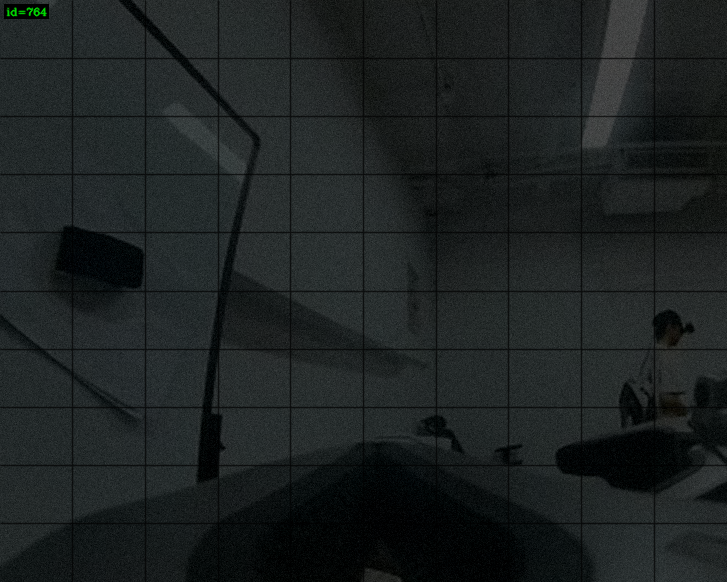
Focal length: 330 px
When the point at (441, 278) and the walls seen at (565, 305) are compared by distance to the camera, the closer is the walls seen at (565, 305).
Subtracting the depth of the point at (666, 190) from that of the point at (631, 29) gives -1.3 metres.
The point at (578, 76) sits 2.1 metres from the camera.
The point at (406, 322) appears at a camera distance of 2.5 metres.
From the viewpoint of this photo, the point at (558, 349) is 2.8 metres away.
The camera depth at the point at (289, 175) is 1.2 metres.
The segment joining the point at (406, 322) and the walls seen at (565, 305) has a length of 1.7 metres.
